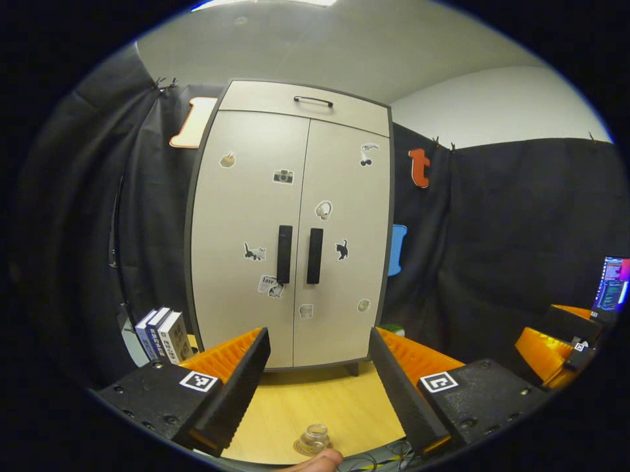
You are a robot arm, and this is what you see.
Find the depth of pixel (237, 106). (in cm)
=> ~41.6 centimeters
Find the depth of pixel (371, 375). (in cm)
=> ~58.3 centimeters
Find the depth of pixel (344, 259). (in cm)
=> ~49.8 centimeters
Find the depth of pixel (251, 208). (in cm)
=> ~44.0 centimeters
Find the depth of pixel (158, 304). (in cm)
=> ~67.4 centimeters
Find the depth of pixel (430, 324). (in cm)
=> ~103.6 centimeters
